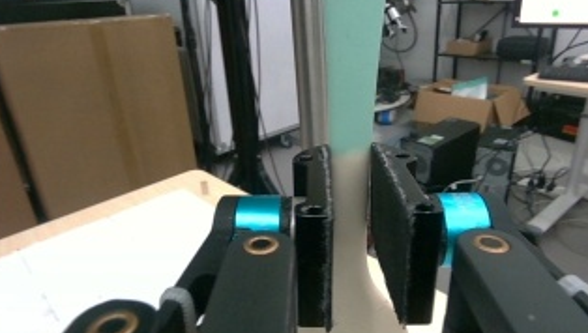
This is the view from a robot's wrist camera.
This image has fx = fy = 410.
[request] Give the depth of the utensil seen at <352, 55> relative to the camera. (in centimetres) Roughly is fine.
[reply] 9 cm
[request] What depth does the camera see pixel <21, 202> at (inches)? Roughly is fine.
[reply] 70 in
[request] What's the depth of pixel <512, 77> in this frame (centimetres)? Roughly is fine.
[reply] 271 cm
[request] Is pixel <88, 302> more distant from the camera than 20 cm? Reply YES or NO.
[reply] YES
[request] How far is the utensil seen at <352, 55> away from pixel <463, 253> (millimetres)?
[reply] 50 mm
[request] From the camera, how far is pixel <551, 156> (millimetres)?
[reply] 2184 mm
